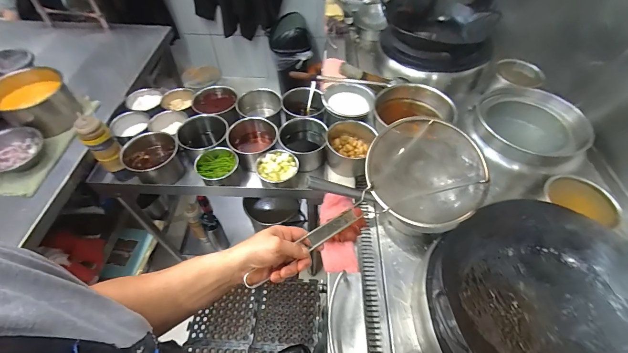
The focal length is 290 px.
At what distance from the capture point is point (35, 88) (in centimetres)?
76.5

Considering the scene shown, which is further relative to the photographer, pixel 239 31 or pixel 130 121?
pixel 239 31

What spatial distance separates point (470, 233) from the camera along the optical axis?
27.09 inches

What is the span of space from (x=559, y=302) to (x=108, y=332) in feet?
2.73

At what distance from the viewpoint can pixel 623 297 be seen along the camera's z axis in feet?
1.97

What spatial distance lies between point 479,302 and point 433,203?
239 mm

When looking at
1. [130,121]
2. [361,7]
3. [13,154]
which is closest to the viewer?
[13,154]

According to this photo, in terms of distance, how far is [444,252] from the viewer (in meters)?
0.72

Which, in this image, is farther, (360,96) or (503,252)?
(360,96)

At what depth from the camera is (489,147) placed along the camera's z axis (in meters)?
0.99

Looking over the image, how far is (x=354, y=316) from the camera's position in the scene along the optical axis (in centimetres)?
66.8

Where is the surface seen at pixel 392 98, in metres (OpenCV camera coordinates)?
(0.261, -0.257, 0.957)

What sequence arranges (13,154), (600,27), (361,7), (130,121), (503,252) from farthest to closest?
(361,7), (600,27), (130,121), (13,154), (503,252)

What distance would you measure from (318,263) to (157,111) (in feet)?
3.17

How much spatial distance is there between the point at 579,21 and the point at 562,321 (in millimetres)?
1374

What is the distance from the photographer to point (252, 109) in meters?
1.07

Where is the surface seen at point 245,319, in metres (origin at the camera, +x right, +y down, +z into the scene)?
(-0.316, 0.662, 1.339)

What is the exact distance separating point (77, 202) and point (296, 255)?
0.98 meters

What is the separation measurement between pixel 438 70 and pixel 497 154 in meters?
0.51

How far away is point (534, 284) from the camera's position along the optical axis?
669mm

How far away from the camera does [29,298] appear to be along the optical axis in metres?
0.20

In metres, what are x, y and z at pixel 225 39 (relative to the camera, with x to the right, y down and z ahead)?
(-0.579, -0.898, 1.897)
